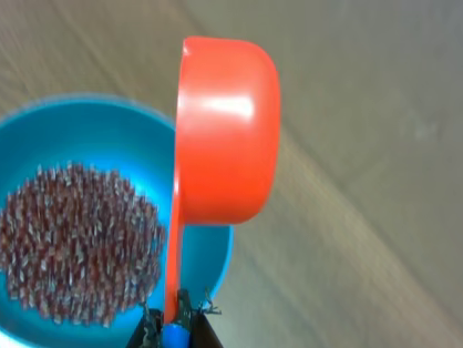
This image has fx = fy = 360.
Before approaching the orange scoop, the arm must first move 1.2 cm right and 5.7 cm up.
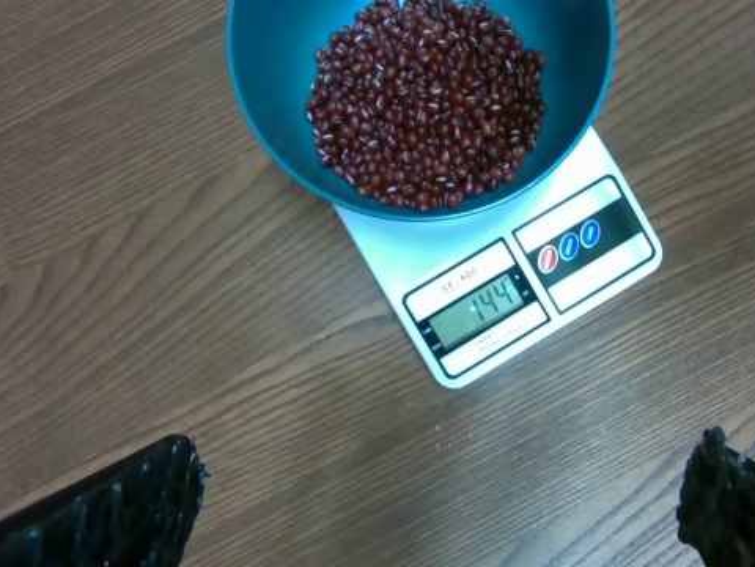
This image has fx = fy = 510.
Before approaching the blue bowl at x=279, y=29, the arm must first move 8.3 cm left and 7.5 cm up.
